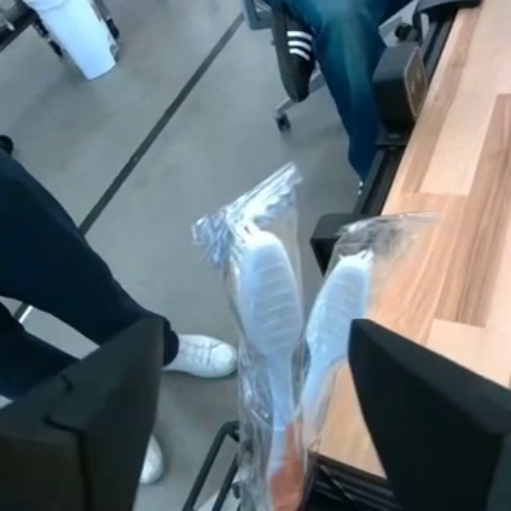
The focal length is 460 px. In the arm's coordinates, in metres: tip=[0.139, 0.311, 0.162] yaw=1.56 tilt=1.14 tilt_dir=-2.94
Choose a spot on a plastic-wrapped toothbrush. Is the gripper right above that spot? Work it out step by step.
Plastic-wrapped toothbrush: pixel (343, 298)
Where the gripper would land: (271, 357)
Offset right in the picture ≈ 0.020 m
Offset up in the picture ≈ 0.015 m
Picture right, in the arm's axes = (cos(yaw), sin(yaw)) = (cos(1.56), sin(1.56)) = (0.011, 1.000)
Picture up, in the arm's axes = (-sin(yaw), cos(yaw)) = (-1.000, 0.011)
Move = offset right × picture right + offset up × picture up = 0.020 × (0.011, 1.000) + 0.015 × (-1.000, 0.011) = (-0.015, 0.020) m
Goal = tip + move = (0.139, 0.311) + (-0.015, 0.020) = (0.124, 0.331) m
Length of the move = √((-0.015)² + 0.020²) = 0.025 m
Lined up (within 0.02 m)? 0.025 ≥ 0.02, so no
